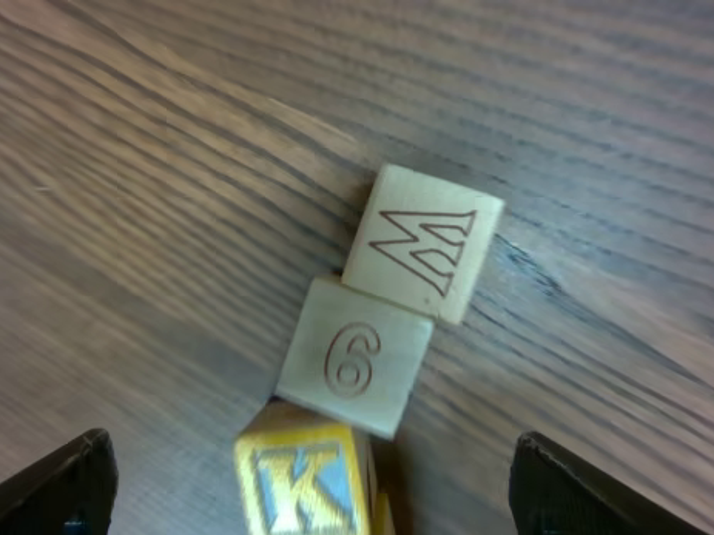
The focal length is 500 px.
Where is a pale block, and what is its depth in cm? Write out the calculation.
Pixel: (429, 221)
Opposite edges: (400, 305), (444, 181)
Span in pixels = √((444 − 400)² + (305 − 181)²) = 132 px
Real span ≈ 2.9 cm
Distance from the camera = focal length × real span / span in pixels = 500 × 2.9 / 132 = 11.0 cm
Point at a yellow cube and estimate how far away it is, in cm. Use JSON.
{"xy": [303, 452], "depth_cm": 11.9}
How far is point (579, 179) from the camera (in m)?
0.135
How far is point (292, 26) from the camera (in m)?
0.148
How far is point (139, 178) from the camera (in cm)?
15.8
